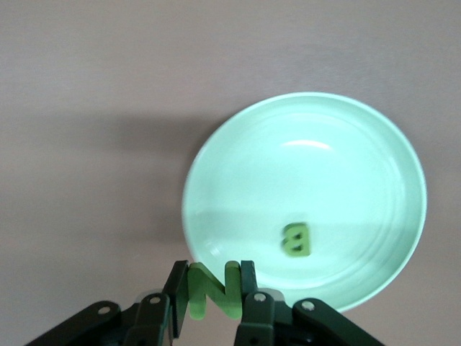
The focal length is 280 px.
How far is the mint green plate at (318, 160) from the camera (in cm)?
22.9
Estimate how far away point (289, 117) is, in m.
0.23
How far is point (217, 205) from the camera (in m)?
0.25
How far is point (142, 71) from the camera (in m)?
0.23
